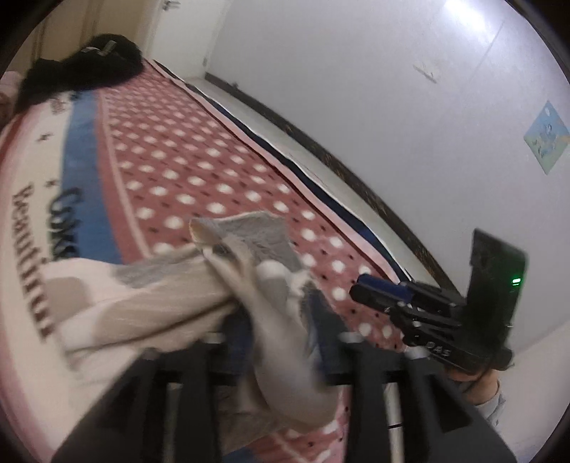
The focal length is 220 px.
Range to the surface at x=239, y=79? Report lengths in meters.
Approximately 1.77 meters
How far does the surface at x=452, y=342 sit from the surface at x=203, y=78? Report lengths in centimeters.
Approximately 306 centimeters
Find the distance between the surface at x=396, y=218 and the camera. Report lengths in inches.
Approximately 55 inches
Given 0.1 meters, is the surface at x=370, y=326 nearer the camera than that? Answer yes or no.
No
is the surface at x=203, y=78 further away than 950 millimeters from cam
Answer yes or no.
Yes
